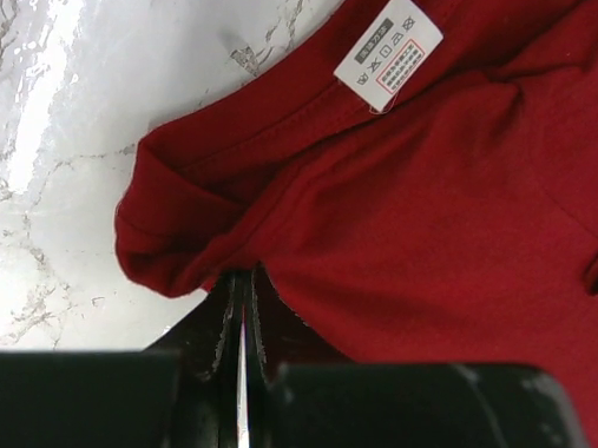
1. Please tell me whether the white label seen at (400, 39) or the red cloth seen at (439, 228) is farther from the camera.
The red cloth is deeper.
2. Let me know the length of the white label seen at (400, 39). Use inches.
1.0in or so.
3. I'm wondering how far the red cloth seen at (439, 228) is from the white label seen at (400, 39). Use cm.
It comes to 6.7cm.
